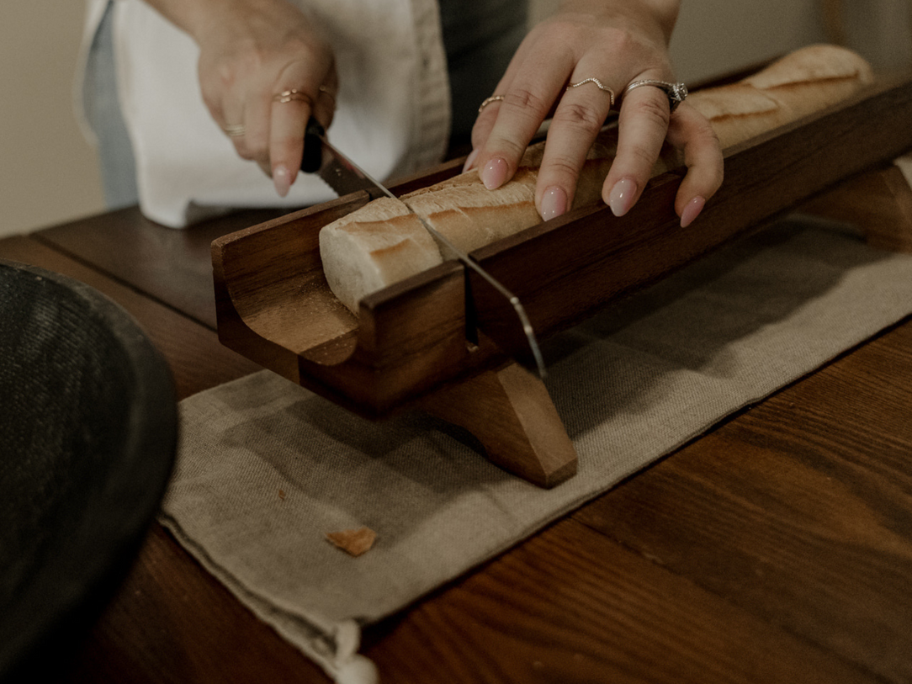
Where along the depth axis is the wooden bread slicing board at [541, 262], counting from the camera, in m?
Answer:
0.568 meters.
If I'm looking through this camera, how far away is the baguette at [513, 205], in m?
Answer:
0.612 meters.
Could you estimate how far the wooden board leg at [511, 423] is from the camera, in m?
Answer:
0.573 meters.
